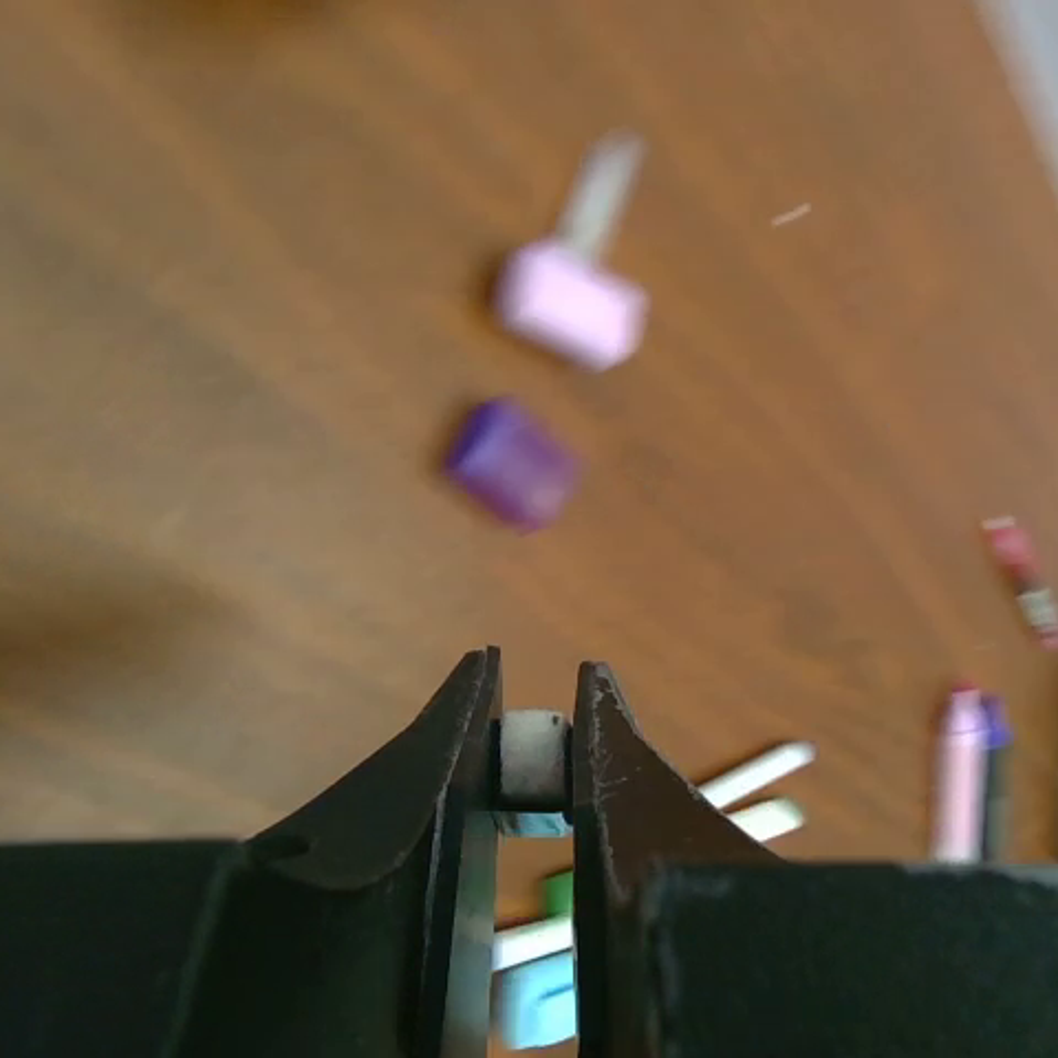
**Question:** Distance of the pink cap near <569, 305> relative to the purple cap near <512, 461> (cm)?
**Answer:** about 4.7 cm

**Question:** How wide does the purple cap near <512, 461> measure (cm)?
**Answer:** about 3.6 cm

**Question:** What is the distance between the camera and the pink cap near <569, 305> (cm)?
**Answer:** about 23.8 cm

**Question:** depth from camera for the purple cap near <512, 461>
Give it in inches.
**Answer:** about 9.1 in

